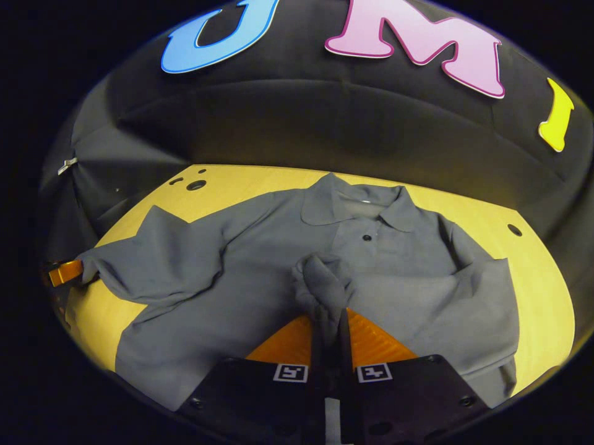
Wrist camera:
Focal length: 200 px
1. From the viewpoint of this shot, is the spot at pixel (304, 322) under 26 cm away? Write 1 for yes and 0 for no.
1
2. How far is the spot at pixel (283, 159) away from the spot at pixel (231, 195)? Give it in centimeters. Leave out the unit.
16.3
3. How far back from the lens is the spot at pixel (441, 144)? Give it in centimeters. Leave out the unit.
30.9
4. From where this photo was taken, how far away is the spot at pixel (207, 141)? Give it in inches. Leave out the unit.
16.8
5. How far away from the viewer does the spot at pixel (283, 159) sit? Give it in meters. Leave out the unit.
0.457
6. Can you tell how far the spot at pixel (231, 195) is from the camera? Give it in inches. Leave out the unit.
15.2
